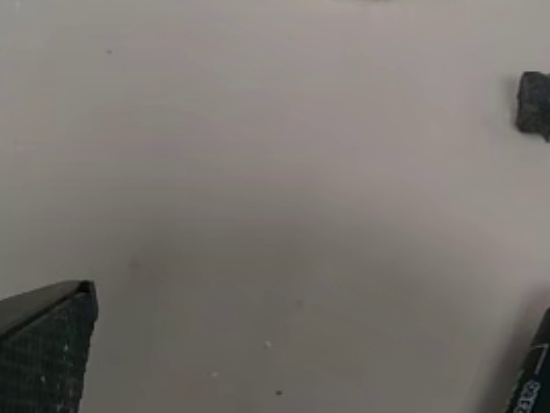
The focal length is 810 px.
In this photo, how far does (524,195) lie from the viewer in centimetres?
23.2

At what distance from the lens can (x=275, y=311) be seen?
20.2cm

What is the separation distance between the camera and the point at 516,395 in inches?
7.35

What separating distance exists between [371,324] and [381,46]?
10.2 cm

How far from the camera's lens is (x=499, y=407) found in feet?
0.639

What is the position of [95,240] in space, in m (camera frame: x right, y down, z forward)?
(-0.046, 0.009, 0.207)

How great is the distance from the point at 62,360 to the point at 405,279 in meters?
0.134

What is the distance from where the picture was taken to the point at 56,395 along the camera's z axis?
0.089 meters

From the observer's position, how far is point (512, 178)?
23.6cm

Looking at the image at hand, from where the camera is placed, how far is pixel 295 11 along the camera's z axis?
266mm

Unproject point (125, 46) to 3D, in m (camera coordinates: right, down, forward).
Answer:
(-0.045, -0.048, 0.248)

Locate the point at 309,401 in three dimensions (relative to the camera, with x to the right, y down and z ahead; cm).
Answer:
(0.8, 4.6, 19.0)

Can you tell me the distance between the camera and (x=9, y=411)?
0.246ft

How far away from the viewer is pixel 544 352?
19.1 centimetres
